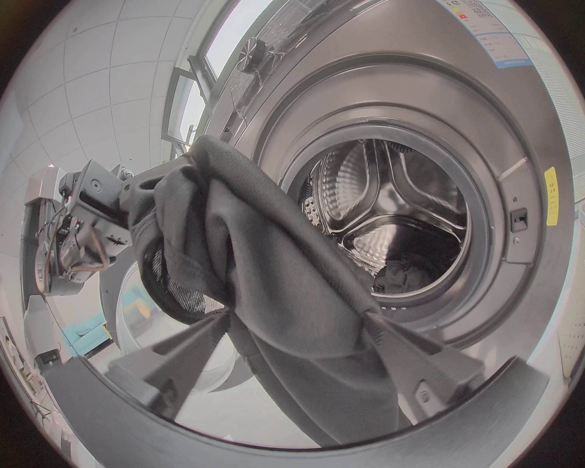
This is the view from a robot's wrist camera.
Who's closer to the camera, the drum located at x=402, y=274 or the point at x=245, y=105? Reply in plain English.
Going with the point at x=245, y=105.
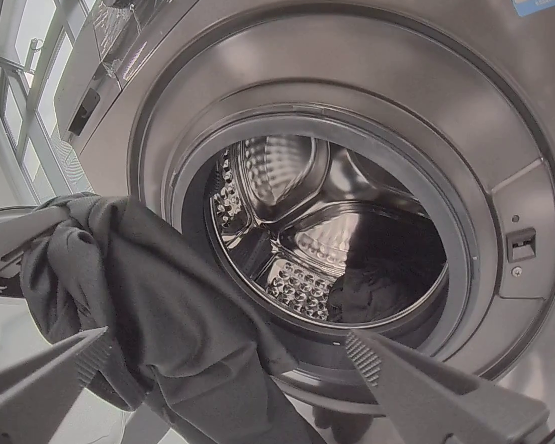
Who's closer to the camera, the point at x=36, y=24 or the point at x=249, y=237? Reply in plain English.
Going with the point at x=249, y=237.
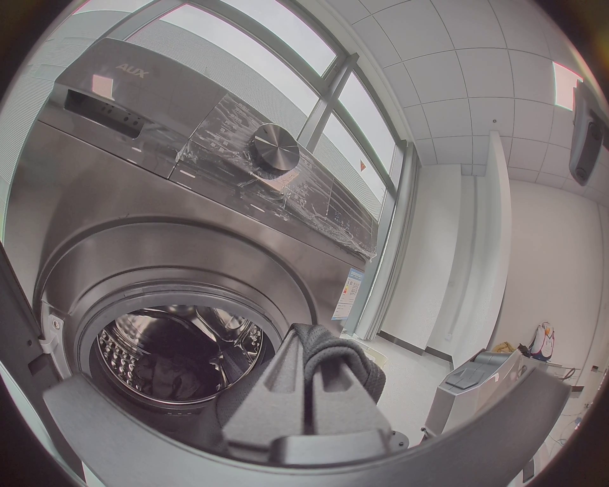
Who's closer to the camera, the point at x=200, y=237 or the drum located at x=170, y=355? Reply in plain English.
Going with the point at x=200, y=237.
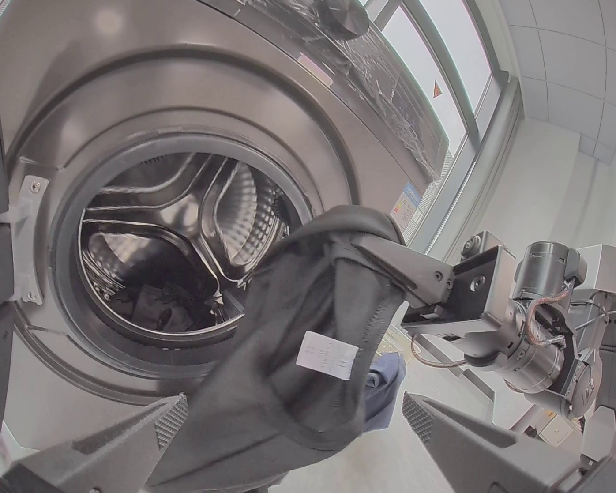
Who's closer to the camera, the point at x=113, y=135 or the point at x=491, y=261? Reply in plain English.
Going with the point at x=491, y=261.
